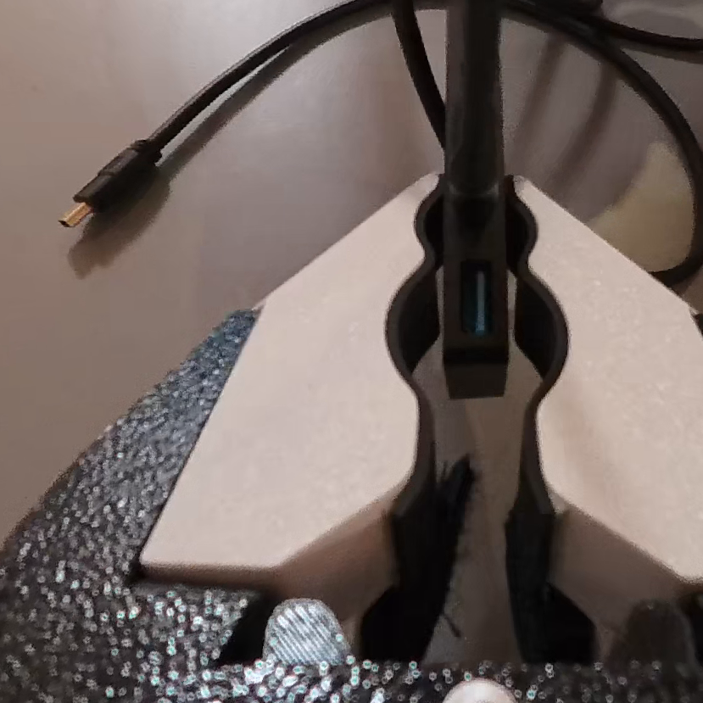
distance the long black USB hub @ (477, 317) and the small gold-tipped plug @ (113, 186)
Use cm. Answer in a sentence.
A straight line from the long black USB hub @ (477, 317) to the small gold-tipped plug @ (113, 186) would be 13.1 cm long.
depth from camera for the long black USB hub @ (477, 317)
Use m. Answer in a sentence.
Relative to the camera, the long black USB hub @ (477, 317) sits at a depth of 0.108 m.
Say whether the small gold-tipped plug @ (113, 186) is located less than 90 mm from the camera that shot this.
No
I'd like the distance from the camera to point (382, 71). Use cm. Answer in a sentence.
Relative to the camera, point (382, 71) sits at a depth of 21.7 cm.
